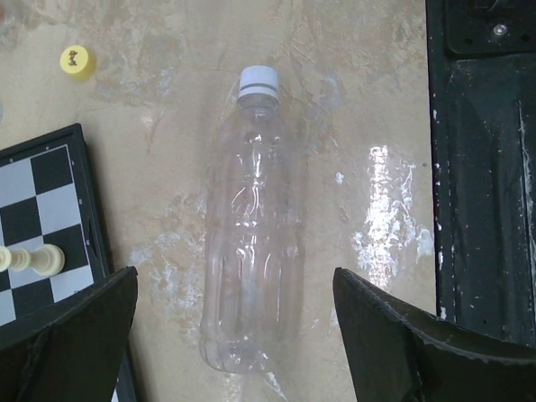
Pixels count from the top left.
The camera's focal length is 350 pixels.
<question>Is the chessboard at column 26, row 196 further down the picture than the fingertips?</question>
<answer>No.</answer>
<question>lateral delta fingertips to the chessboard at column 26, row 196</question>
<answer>18.4 centimetres left.</answer>
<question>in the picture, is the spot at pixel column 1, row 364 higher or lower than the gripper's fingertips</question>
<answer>Lower.</answer>
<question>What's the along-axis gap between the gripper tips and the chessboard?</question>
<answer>13.2 centimetres.</answer>
